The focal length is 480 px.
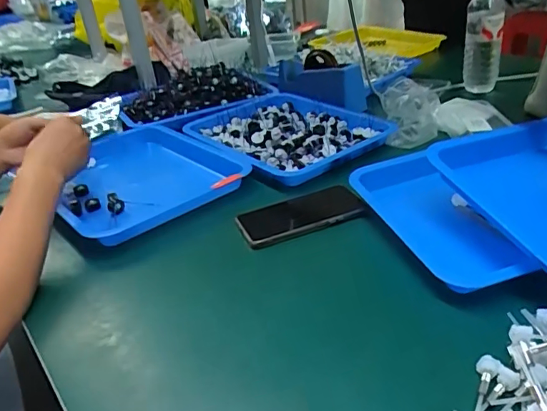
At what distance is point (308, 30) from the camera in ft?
5.084

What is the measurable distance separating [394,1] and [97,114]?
1.392 m

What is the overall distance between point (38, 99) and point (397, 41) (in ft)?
3.069

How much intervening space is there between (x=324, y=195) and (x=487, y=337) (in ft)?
0.995

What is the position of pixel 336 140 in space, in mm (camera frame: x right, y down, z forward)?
(103, -106, 788)

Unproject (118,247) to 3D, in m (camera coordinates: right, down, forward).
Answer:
(-0.203, 0.055, 0.646)

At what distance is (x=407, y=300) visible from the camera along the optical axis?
1.659 ft

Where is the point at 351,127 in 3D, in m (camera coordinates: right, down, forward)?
(0.136, -0.137, 0.840)

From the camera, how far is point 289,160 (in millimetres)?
754

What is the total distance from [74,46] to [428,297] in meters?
1.571

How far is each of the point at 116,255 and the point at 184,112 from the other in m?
0.411

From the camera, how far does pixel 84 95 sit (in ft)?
3.650

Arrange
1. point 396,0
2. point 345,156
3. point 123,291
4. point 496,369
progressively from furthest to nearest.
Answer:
point 396,0, point 345,156, point 123,291, point 496,369

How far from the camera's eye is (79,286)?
0.581 metres

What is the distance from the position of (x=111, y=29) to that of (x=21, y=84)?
0.331m

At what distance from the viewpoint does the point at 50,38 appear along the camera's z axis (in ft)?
5.970

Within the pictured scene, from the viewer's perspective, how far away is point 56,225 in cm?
66.5

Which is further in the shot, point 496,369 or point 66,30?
point 66,30

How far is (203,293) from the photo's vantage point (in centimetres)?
53.8

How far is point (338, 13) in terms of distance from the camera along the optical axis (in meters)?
2.130

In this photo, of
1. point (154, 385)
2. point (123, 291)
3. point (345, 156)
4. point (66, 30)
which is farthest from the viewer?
point (66, 30)

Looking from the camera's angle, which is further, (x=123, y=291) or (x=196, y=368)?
(x=123, y=291)

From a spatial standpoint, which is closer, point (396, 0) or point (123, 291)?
point (123, 291)
